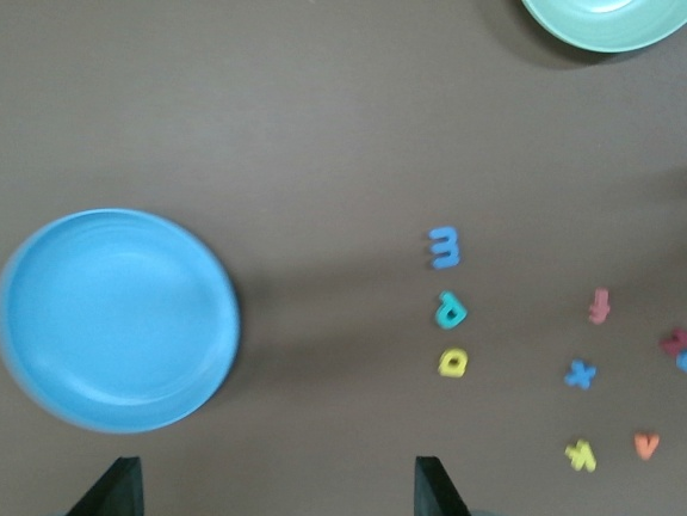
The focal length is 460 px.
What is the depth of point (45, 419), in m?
0.428
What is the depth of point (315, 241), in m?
0.420
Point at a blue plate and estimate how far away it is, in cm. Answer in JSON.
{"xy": [116, 311], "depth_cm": 40.8}
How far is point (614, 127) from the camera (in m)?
0.424
